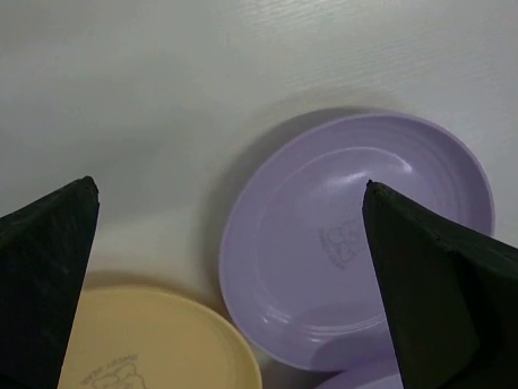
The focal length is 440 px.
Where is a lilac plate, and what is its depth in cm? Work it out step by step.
Location: (300, 290)
Endpoints: (255, 344), (437, 126)
Span in the image = sqrt((437 - 255)**2 + (344 - 126)**2) = 284 px
Real span ~ 19.8 cm
Depth = focal length * real span / span in the image = 440 * 19.8 / 284 = 30.7 cm
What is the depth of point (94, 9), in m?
0.250
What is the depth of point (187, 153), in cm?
28.4
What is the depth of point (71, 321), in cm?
12.7
